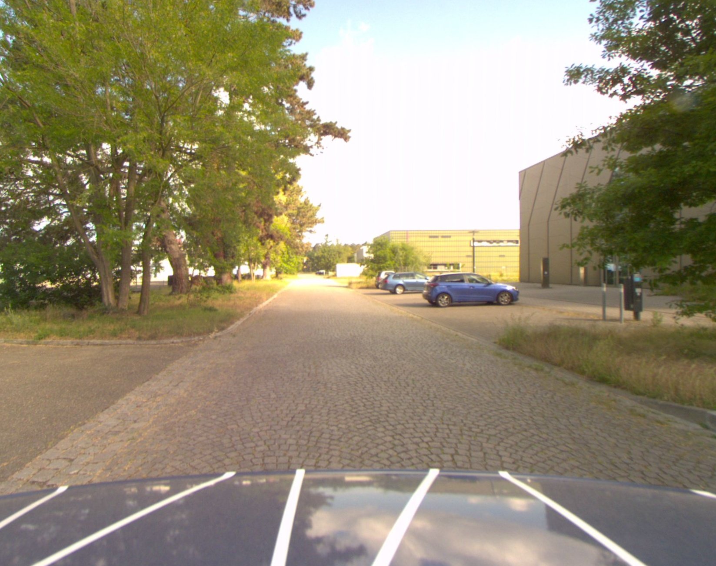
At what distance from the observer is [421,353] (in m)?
8.46

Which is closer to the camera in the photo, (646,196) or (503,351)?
(646,196)

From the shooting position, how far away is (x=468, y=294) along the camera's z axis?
17.9m

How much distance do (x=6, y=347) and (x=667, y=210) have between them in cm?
1309

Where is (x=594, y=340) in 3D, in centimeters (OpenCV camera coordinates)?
(479, 117, 910)

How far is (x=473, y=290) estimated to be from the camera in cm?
1790

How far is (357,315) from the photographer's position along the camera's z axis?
581 inches

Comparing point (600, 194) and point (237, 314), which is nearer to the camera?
point (600, 194)

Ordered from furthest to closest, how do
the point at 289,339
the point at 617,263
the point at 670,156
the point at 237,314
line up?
the point at 237,314 > the point at 289,339 > the point at 617,263 > the point at 670,156

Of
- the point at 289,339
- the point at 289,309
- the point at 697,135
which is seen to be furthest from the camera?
the point at 289,309

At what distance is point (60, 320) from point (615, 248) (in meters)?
12.5

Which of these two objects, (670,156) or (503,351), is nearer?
(670,156)

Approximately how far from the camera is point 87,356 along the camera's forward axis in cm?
741

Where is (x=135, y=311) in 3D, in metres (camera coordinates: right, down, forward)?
(-8.35, 1.09, 13.68)

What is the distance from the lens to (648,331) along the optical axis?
11.6 meters

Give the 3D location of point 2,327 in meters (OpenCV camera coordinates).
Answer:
(-8.46, 1.07, 8.27)

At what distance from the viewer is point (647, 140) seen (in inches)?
264

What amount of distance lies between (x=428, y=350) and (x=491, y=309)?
9530 millimetres

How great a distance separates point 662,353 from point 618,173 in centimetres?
338

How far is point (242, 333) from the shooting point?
10.9m

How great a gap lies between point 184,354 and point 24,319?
17.1 feet

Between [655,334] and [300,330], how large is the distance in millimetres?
8303

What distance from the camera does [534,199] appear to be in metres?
35.6
